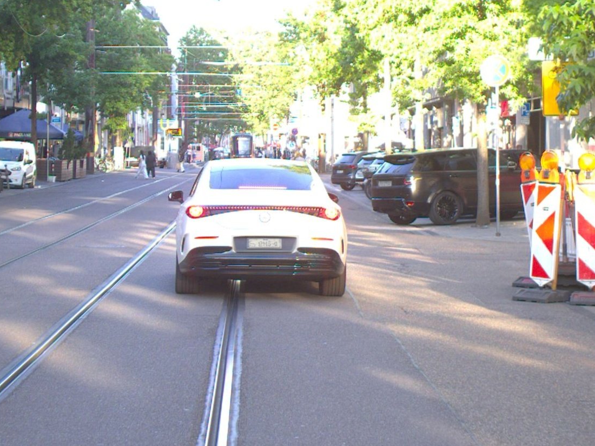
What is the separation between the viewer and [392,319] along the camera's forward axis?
57.4 ft

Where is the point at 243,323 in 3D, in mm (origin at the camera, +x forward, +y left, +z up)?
(16852, 496, -909)

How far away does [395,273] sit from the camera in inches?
932

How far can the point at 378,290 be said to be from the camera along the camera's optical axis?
21161 millimetres

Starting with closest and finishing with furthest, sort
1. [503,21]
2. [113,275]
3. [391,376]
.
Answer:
[391,376] < [113,275] < [503,21]

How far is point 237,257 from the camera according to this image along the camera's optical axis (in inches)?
733

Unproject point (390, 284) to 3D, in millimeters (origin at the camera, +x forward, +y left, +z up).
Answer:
(22041, -1109, -721)

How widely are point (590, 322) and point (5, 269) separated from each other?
9.02 m

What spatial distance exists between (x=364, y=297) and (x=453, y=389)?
7.49 meters

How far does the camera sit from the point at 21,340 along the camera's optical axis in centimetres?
1487

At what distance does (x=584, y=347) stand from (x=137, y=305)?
4.94 meters

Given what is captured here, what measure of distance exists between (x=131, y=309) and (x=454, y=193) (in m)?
24.5

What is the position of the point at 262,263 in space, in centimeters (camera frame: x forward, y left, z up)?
(1855, 36, -41)

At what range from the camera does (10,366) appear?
13097mm

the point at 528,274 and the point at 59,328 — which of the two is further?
the point at 528,274

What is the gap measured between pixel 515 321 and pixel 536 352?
273 centimetres

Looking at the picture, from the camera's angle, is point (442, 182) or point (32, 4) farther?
point (32, 4)

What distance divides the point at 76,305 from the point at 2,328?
2.74 metres

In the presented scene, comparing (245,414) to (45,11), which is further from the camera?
(45,11)

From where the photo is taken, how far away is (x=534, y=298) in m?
20.3

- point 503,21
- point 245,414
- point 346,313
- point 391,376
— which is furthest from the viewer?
point 503,21

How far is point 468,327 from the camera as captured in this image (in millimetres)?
16770

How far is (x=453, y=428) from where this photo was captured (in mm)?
10496
